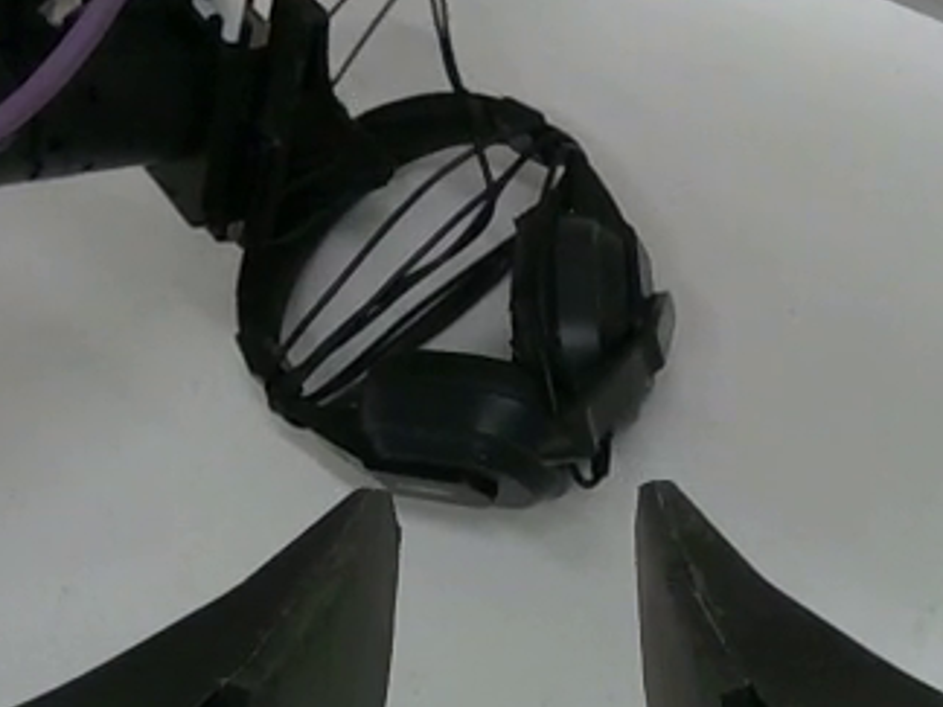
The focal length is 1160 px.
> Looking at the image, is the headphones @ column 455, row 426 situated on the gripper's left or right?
Left.
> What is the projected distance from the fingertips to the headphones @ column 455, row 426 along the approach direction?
16.5 cm.
